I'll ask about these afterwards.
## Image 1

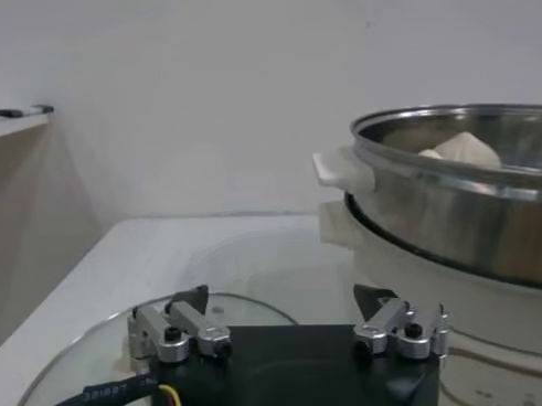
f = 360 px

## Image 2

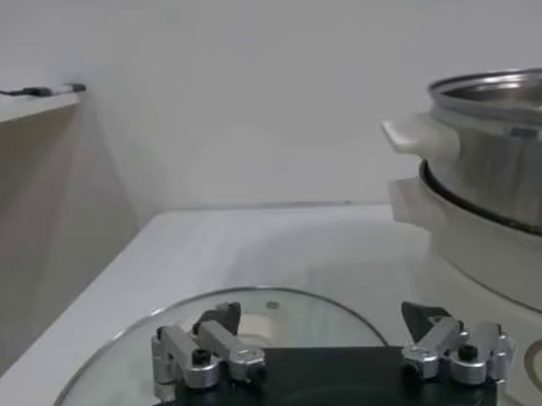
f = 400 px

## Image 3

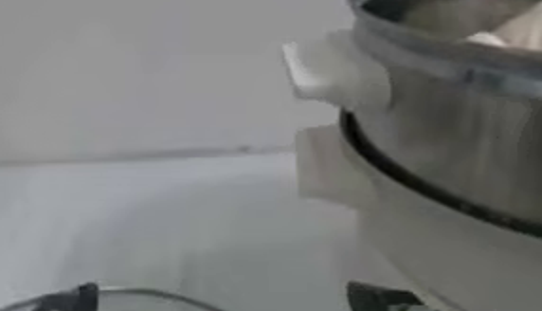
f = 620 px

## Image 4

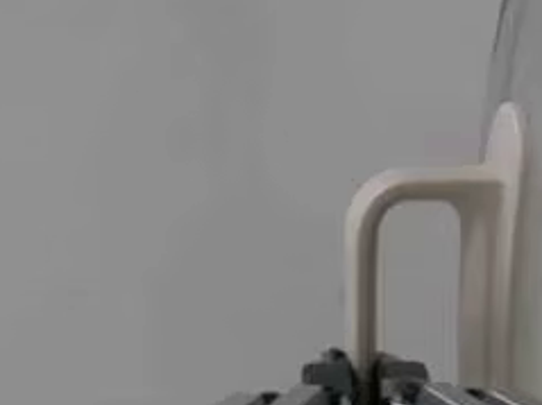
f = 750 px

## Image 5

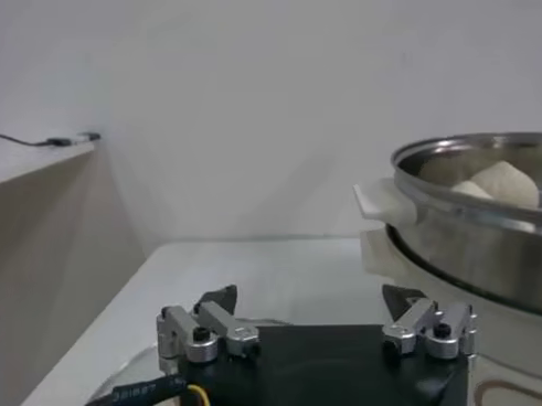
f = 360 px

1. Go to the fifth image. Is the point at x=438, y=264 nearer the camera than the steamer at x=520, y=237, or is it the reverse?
steamer at x=520, y=237
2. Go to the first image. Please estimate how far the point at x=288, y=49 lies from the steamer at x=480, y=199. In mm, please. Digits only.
451
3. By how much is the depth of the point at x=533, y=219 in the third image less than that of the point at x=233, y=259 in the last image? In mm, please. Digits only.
386
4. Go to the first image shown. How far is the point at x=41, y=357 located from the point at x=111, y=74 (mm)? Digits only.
450
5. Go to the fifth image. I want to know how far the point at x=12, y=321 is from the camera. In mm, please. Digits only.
847
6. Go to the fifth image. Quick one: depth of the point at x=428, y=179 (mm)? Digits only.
412
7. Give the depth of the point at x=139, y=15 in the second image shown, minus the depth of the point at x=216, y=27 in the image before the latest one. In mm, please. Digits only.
92
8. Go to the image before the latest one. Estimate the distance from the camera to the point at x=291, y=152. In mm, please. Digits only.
530
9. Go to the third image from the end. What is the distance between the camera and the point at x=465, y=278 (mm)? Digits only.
299
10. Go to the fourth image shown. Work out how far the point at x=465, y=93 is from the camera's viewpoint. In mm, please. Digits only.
516
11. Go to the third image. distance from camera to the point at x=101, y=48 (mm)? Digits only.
643
